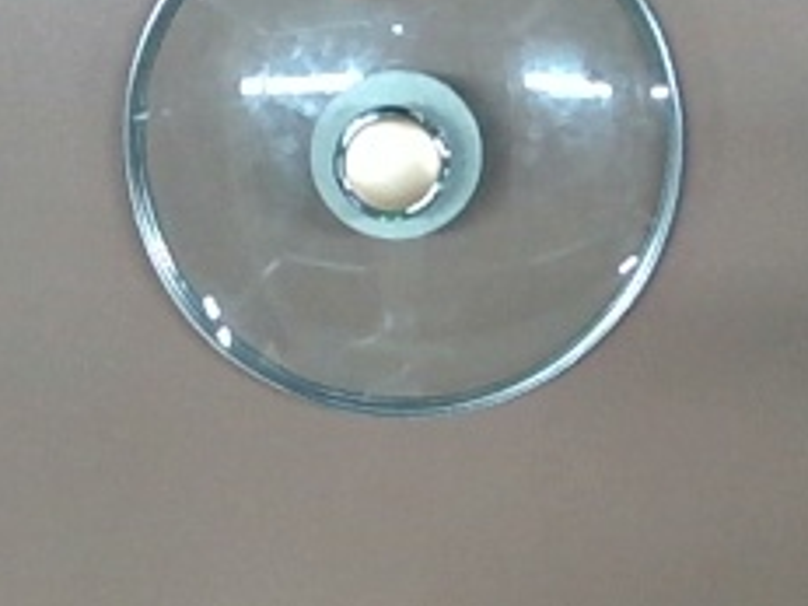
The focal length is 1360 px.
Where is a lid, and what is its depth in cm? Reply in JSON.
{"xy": [407, 113], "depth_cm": 53.8}
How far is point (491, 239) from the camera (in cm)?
59.4
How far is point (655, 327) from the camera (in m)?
0.598
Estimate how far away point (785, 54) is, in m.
0.577
